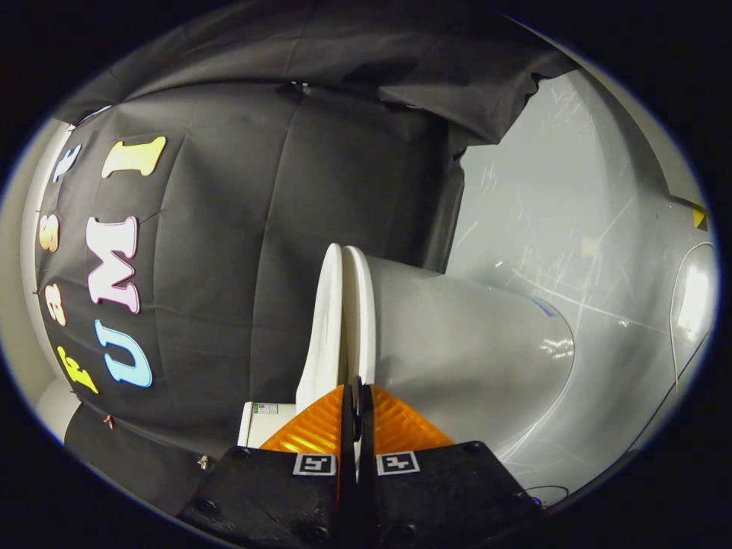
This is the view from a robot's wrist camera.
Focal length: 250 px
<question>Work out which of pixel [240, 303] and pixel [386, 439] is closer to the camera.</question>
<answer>pixel [386, 439]</answer>
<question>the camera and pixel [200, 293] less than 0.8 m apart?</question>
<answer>yes</answer>
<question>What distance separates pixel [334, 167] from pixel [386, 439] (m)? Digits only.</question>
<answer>0.705</answer>
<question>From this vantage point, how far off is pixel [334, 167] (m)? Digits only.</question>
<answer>0.638</answer>
